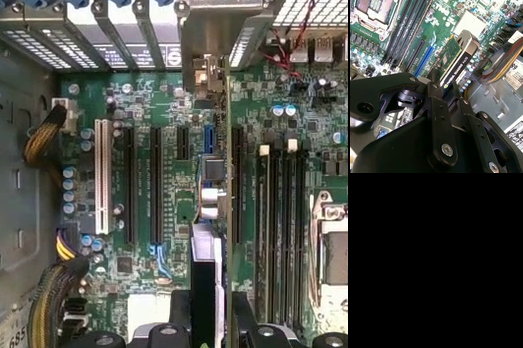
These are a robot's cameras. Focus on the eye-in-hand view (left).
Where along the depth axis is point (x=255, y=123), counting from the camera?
around 294 millimeters
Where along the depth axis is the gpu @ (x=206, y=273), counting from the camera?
around 135 millimeters
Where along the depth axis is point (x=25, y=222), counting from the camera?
around 257 millimeters
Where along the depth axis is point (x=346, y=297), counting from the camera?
around 294 millimeters
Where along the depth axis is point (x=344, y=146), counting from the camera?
around 292 millimeters
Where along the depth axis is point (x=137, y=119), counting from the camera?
around 299 millimeters
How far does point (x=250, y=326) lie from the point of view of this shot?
around 115 millimeters
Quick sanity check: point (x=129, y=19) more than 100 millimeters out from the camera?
yes
